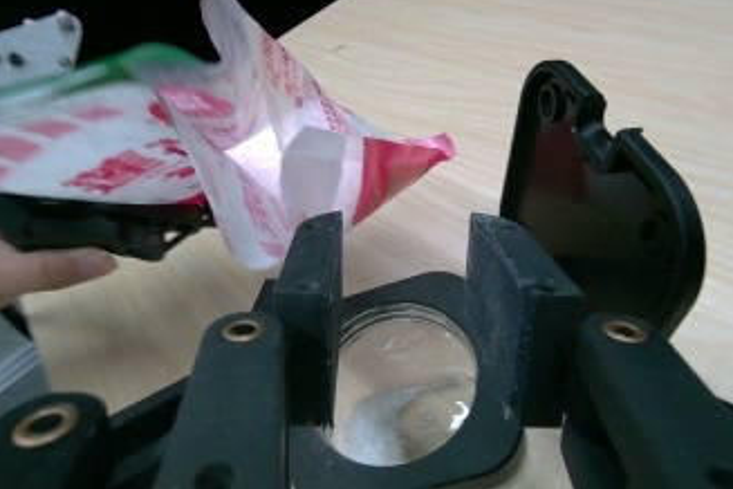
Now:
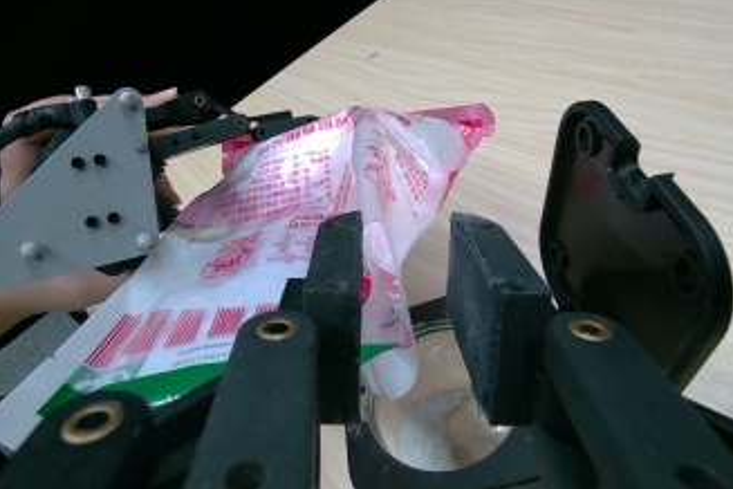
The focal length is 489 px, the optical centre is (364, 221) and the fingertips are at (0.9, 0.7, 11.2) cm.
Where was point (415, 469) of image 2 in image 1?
[362, 465]
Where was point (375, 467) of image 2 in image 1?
[316, 462]
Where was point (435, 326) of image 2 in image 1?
[388, 313]
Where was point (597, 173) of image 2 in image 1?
[560, 140]
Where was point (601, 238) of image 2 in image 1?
[563, 211]
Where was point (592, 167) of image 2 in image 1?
[555, 133]
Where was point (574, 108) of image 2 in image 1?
[538, 69]
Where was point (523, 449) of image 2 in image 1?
[475, 442]
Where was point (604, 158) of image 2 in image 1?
[567, 120]
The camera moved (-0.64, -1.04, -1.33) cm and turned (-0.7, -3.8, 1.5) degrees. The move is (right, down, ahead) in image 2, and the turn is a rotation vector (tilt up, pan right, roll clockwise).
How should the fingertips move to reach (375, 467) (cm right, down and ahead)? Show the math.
Same point in image 1: (316, 462)
Lens distortion: small
With the camera's turn undone = (316, 462) rotated by (0.7, 3.8, -1.5) degrees = (355, 454)
Shift in x = 355 - 375 = -20 px
Pixels from centre = 355 - 364 = -9 px
Depth = (focal length × move right - pixels from centre × move ahead) / shift = (489 × (-0.64) - (-9) × (-1.33)) / (-20) = (-312.96 - 11.97) / (-20) = -324.93 / (-20) = 16.2 cm
Right of the camera = (x - centre x) × depth / focal length = (375 - 364) × 16.2 / 489 = 0.4 cm
Down from the camera = (y - centre y) × depth / focal length = (467 - 221) × 16.2 / 489 = 8.1 cm
Offset = (right, down, depth) - fingertips = (0.4, 8.1, 16.2) - (0.9, 0.7, 11.2) = (-0.5, 7.4, 5.0) cm
Between the fingers? no
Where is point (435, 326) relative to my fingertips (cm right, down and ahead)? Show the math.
Same point in image 1: (388, 313)
Lens distortion: small
With the camera's turn undone = (388, 313) rotated by (0.7, 3.8, -1.5) degrees = (423, 306)
Shift in y = 306 - 326 = -20 px
Pixels from centre = 306 - 221 = 85 px
Depth = (focal length × move down - pixels from centre × move ahead) / shift = (489 × (-1.04) - 85 × (-1.33)) / (-20) = (-508.56 - (-113.05)) / (-20) = -395.51 / (-20) = 19.8 cm
Right of the camera = (x - centre x) × depth / focal length = (435 - 364) × 19.8 / 489 = 2.9 cm
Down from the camera = (y - centre y) × depth / focal length = (326 - 221) × 19.8 / 489 = 4.3 cm
Offset = (right, down, depth) - fingertips = (2.9, 4.3, 19.8) - (0.9, 0.7, 11.2) = (2.0, 3.6, 8.6) cm
Between the fingers? no
